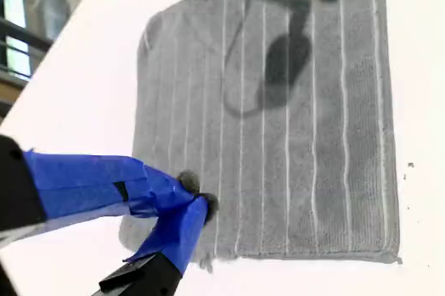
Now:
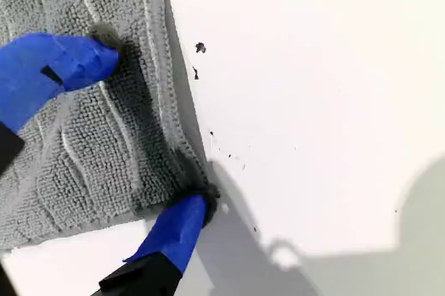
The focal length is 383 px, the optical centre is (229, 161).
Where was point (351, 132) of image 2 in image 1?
out of view
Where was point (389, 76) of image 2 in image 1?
out of view
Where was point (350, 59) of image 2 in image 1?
out of view
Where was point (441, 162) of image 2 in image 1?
out of view
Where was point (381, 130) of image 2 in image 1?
out of view
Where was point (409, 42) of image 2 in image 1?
out of view
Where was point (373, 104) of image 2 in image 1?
out of view
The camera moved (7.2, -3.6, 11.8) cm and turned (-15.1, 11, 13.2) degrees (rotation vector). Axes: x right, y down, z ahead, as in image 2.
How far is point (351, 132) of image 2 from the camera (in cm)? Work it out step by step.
Match in image 1: out of view, so can't triangulate
Depth ≈ 11.0 cm
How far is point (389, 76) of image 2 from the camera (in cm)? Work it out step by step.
Match in image 1: out of view, so can't triangulate
Depth ≈ 10.4 cm
